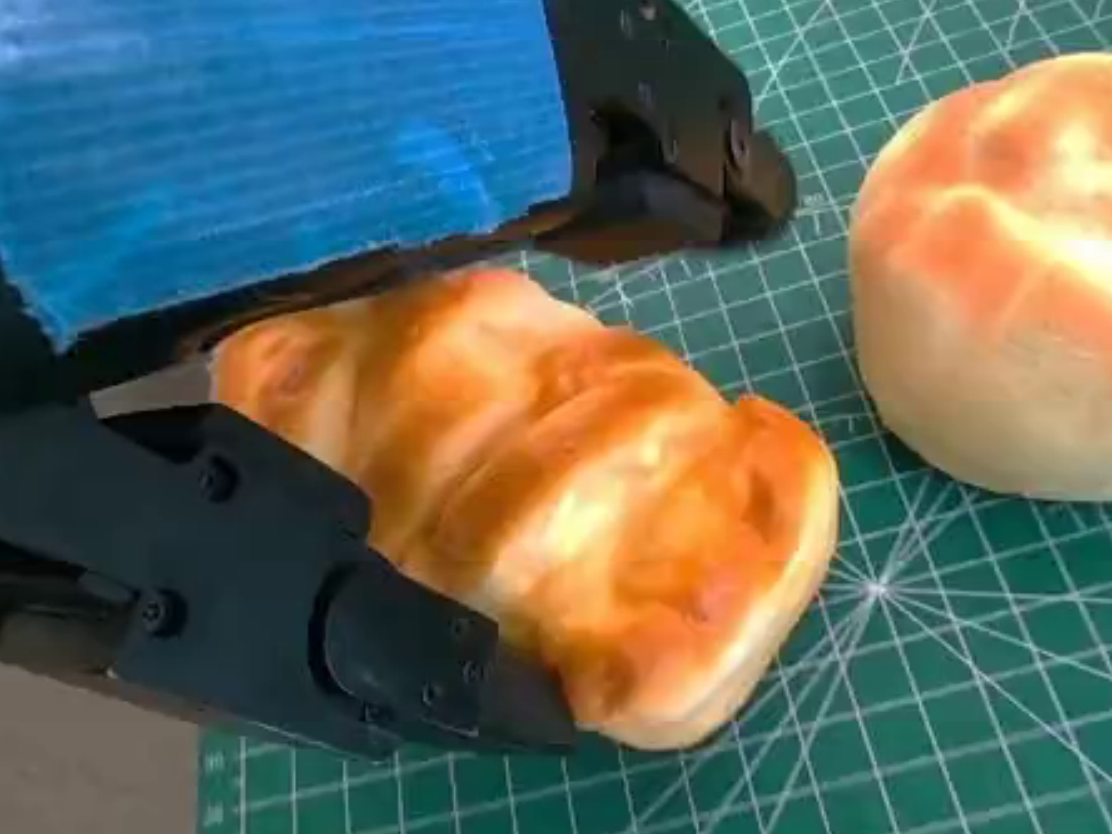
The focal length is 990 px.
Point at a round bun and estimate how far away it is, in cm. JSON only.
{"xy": [1100, 254], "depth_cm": 13.4}
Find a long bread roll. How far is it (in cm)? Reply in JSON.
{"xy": [549, 507], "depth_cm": 13.0}
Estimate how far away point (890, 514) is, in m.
0.169
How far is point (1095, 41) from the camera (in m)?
0.210
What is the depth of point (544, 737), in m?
0.127
